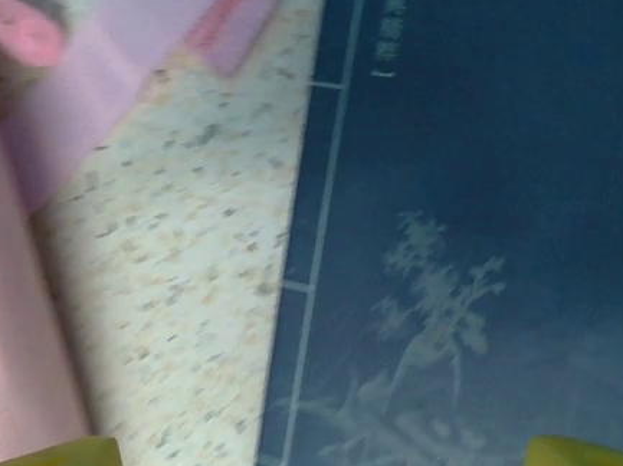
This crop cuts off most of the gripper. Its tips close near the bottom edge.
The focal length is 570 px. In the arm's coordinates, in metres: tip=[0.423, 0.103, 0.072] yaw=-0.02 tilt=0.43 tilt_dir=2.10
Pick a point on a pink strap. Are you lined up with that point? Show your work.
Pink strap: pixel (140, 42)
Spot straight below the gripper: (366, 375)
Error right in the picture ≈ -0.062 m
Error up in the picture ≈ 0.088 m
Picture right, in the arm's axes = (cos(yaw), sin(yaw)) = (cos(-0.02), sin(-0.02)) = (1.000, -0.020)
Picture up, in the arm's axes = (-sin(yaw), cos(yaw)) = (0.020, 1.000)
Move = error right × picture right + error up × picture up = -0.062 × (1.000, -0.020) + 0.088 × (0.020, 1.000) = (-0.060, 0.089) m
Target = tip + move = (0.423, 0.103) + (-0.060, 0.089) = (0.363, 0.192) m
Distance to move = √((-0.060)² + 0.089²) = 0.107 m
Lined up (within 0.02 m)? 0.107 ≥ 0.02, so no
